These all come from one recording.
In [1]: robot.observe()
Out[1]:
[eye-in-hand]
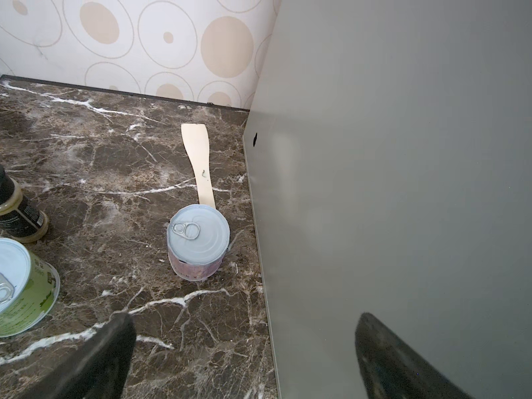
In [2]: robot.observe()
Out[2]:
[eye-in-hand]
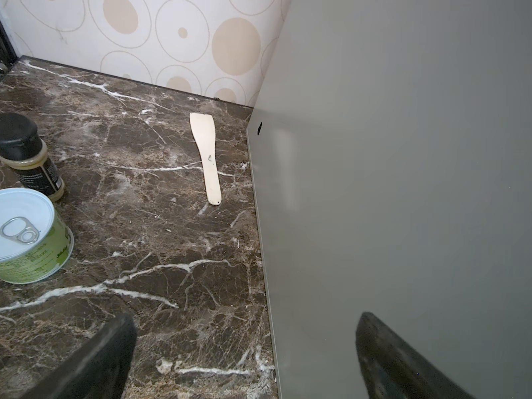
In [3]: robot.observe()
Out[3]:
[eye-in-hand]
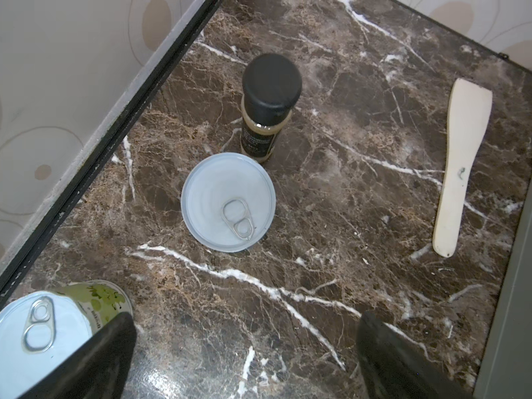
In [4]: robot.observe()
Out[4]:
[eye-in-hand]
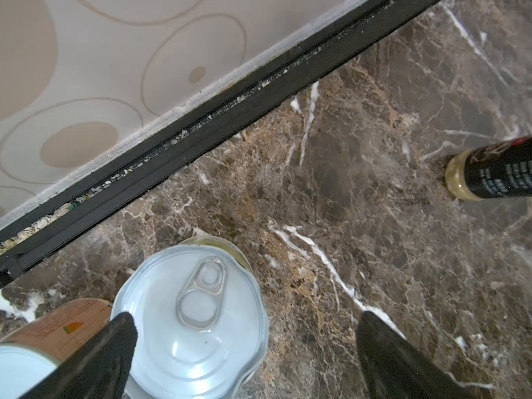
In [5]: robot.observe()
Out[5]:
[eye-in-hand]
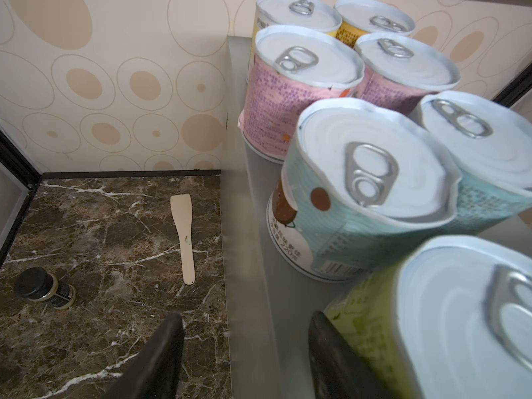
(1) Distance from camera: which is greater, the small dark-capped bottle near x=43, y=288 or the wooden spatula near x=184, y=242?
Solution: The wooden spatula
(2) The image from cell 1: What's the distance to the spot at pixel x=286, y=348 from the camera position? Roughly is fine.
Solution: 24 cm
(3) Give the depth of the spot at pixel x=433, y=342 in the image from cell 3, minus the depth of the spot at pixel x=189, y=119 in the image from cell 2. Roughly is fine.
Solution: -21 cm
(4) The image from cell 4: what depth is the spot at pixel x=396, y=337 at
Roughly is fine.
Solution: 8 cm
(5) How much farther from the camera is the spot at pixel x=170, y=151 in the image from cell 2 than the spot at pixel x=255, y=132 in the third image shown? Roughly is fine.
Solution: 20 cm
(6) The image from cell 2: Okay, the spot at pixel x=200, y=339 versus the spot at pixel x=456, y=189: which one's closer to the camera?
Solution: The spot at pixel x=456, y=189
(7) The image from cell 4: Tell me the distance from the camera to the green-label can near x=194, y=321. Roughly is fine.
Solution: 10 cm
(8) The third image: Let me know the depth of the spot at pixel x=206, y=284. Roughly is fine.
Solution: 22 cm
